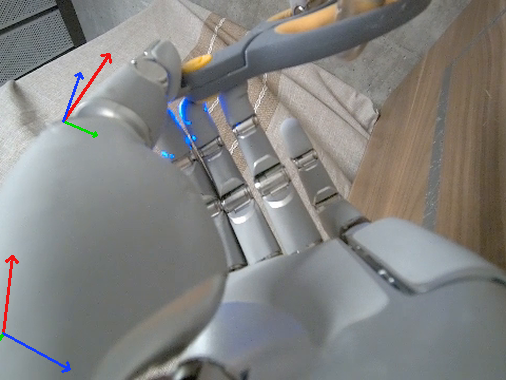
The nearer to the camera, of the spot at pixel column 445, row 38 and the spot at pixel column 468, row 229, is the spot at pixel column 468, row 229.
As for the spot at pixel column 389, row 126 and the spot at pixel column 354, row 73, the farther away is the spot at pixel column 354, row 73.
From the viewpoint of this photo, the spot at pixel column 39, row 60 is 117.3 cm away.
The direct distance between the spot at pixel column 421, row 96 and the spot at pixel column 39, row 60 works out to 167.6 cm.
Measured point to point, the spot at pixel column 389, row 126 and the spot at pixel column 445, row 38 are 21.3 cm apart.
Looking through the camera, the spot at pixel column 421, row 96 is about 53.1 cm away.
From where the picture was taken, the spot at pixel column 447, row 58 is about 51.7 cm away.
